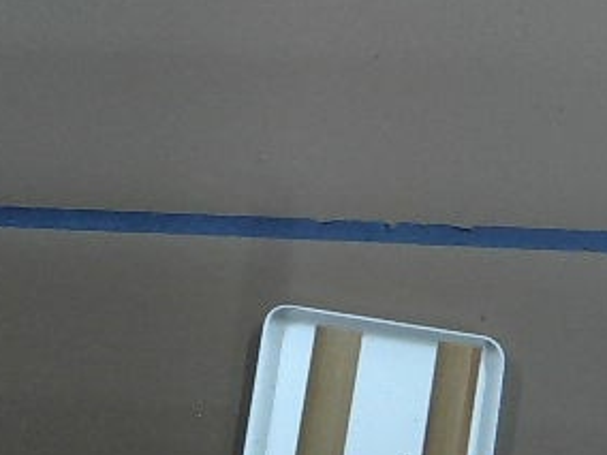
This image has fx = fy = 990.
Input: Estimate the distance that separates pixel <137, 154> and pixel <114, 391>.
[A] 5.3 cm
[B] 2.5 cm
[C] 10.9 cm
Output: C
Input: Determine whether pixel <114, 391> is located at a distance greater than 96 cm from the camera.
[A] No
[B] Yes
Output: A
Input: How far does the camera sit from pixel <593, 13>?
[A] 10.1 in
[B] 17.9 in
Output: B
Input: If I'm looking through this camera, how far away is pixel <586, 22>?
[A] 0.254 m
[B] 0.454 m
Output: B
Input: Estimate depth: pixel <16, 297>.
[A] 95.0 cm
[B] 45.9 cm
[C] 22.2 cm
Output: B
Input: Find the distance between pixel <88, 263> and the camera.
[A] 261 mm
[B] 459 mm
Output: B
